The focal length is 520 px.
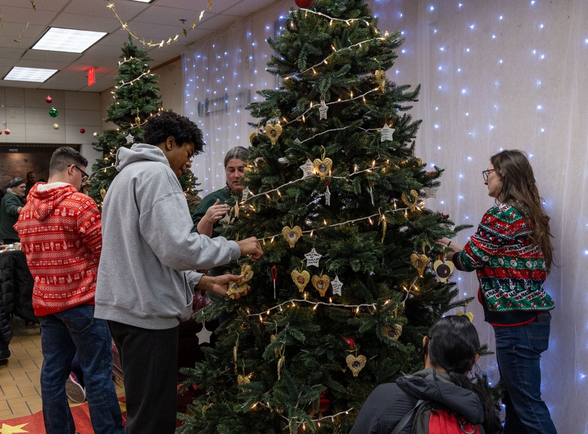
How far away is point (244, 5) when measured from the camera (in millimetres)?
5422

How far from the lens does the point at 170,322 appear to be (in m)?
1.94

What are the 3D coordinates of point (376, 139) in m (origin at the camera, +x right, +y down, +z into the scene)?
(0.33, -0.31, 2.12)

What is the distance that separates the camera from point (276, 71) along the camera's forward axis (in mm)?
2340

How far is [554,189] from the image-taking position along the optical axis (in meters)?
2.77

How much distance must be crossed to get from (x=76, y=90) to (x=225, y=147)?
6.42m

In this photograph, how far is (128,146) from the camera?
5094 millimetres

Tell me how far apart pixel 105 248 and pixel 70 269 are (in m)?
0.87

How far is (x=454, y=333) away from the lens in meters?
1.61

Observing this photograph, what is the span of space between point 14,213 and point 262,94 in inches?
202

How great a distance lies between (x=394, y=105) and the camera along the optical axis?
2273 millimetres

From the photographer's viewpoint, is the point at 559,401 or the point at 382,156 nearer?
the point at 382,156

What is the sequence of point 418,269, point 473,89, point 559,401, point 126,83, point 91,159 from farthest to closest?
point 91,159 → point 126,83 → point 473,89 → point 559,401 → point 418,269

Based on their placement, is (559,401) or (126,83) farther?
(126,83)

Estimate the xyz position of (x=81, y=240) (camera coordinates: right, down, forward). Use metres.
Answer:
(-1.09, 0.12, 2.69)

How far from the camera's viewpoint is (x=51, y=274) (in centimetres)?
265

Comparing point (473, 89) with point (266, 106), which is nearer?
point (266, 106)

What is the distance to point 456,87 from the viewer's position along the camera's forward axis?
3.38 metres

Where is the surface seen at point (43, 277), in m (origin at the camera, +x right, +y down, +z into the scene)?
(-1.28, 0.31, 2.68)

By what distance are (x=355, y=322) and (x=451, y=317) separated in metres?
0.43

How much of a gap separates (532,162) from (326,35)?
1465mm

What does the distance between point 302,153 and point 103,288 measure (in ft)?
3.05

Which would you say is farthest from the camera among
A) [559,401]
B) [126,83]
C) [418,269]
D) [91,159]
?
[91,159]
